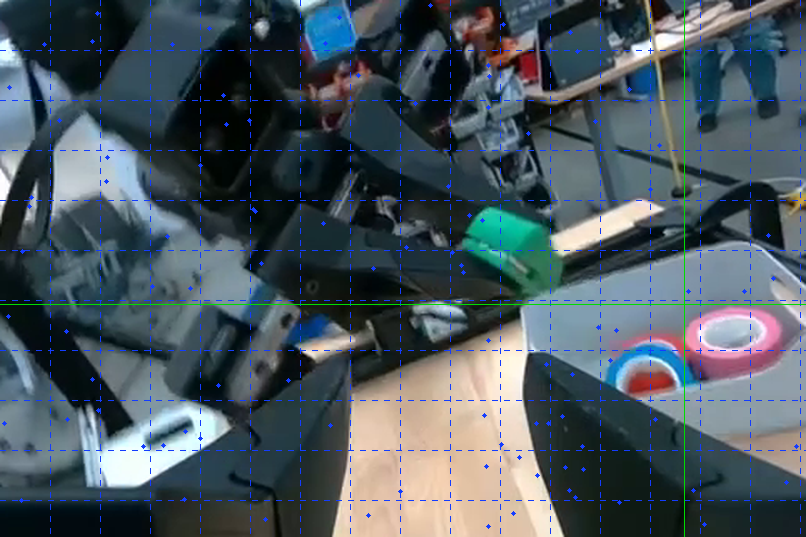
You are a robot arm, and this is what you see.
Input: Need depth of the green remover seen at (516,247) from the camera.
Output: 15.4 cm
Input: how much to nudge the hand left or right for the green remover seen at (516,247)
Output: Right: 2.7 cm
